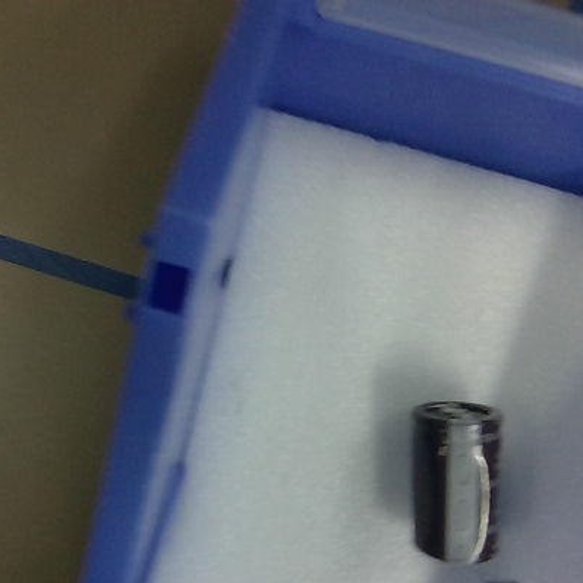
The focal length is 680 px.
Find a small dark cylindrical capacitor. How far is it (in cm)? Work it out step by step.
Location: (459, 479)
Endpoints: (456, 402), (456, 563)
Size in the image = 563 - 402 = 161 px
Real size ≈ 6.2 cm
Distance = focal length * real size / size in the image = 680 * 6.2 / 161 = 26.2 cm
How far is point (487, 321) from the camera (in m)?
0.269
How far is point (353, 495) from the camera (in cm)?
28.2
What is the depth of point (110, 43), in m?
0.253
